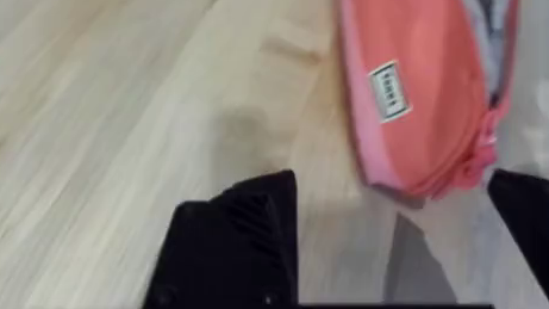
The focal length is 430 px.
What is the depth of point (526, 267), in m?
0.299
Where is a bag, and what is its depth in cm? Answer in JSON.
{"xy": [418, 87], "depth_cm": 27.0}
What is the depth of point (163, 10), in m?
0.301
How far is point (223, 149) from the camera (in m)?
0.270
